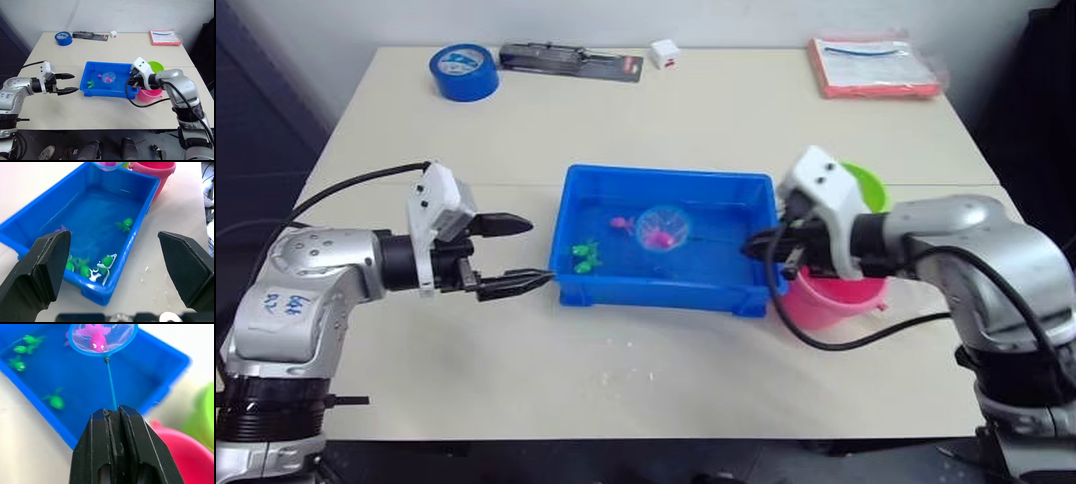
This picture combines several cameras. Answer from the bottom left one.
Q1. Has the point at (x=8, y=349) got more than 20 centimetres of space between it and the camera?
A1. Yes.

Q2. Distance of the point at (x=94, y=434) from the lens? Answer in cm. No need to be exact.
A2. 6 centimetres.

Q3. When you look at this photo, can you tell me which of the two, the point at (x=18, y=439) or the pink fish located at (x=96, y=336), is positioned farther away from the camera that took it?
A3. The point at (x=18, y=439).

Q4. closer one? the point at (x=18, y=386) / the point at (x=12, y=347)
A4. The point at (x=18, y=386).

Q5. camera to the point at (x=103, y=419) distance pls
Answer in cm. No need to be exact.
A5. 7 centimetres.

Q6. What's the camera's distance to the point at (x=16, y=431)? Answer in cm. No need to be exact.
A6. 26 centimetres.

